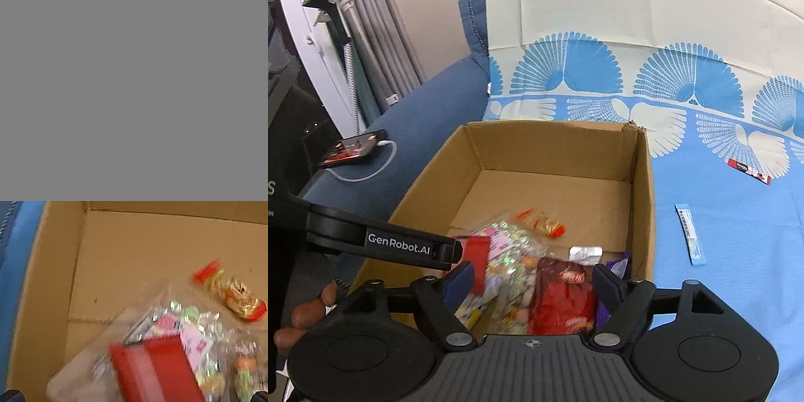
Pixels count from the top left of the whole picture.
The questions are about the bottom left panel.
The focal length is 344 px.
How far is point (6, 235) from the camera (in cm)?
36.3
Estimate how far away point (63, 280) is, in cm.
28.1
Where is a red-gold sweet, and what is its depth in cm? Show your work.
Location: (229, 293)
Edge pixels: (201, 268), (263, 317)
Apparent size = √((263 − 201)² + (317 − 268)²) = 79 px
Actual size ≈ 7.6 cm
Distance = focal length × actual size ÷ apparent size = 344 × 7.6 ÷ 79 = 33.1 cm
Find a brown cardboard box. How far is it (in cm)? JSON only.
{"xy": [57, 262], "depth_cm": 26.4}
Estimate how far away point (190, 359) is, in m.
0.258
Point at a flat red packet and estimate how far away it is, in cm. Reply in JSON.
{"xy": [163, 395], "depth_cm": 22.7}
